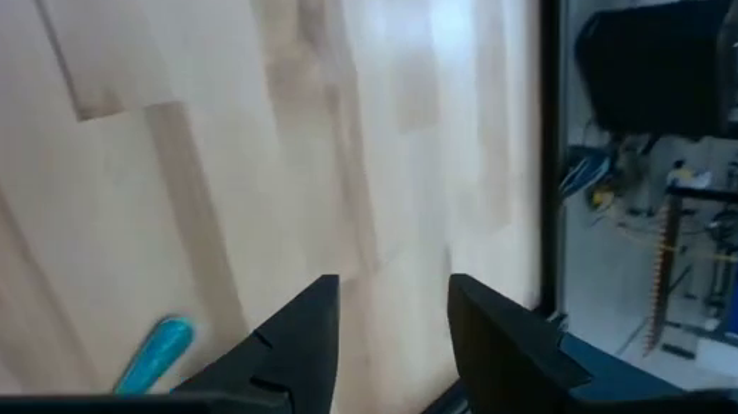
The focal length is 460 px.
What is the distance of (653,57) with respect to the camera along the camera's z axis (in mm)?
2019

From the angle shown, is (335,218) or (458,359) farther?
(335,218)

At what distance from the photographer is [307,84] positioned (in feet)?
0.820

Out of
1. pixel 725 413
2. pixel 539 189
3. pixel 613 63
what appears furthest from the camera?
pixel 613 63

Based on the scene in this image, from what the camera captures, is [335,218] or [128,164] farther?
[335,218]

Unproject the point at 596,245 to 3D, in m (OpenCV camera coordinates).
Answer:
(1.346, 0.229, 2.762)

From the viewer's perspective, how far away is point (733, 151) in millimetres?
3257

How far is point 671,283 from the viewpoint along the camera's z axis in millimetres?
3849

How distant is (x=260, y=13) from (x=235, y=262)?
0.123 meters

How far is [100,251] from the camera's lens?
191mm

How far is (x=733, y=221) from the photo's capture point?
311.6cm

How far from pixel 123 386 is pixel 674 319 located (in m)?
4.852

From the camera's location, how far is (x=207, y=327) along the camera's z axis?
230 mm

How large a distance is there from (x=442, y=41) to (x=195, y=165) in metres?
0.190

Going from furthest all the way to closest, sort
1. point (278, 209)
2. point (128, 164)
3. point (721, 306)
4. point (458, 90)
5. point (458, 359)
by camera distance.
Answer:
point (721, 306) > point (458, 90) > point (278, 209) > point (128, 164) > point (458, 359)

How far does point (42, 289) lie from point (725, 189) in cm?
374.9

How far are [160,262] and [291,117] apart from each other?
3.85 inches

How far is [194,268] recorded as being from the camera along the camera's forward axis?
221 millimetres

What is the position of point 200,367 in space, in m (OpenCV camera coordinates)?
(-0.086, 0.082, 0.231)

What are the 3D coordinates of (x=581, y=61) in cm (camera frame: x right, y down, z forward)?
(101.4, -69.2, 224.9)

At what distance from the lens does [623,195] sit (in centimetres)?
292.3

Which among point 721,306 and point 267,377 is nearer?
point 267,377

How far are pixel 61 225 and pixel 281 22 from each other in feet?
0.450
